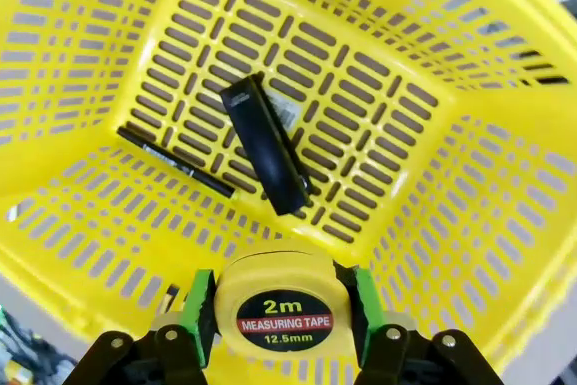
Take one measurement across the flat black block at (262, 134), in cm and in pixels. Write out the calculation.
Actual size ≈ 11.1 cm
Edges: (238, 81), (298, 211)
Size in the image = sqrt((298 - 238)^2 + (211 - 81)^2) = 143 px
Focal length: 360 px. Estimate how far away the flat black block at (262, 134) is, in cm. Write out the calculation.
Depth = focal length * actual size / size in the image = 360 * 11.1 / 143 = 27.9 cm
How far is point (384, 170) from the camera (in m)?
0.323
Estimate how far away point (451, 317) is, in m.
0.203
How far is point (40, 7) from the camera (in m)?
0.169
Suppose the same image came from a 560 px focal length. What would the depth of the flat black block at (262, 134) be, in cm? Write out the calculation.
Depth = focal length * actual size / size in the image = 560 * 11.1 / 143 = 43.5 cm
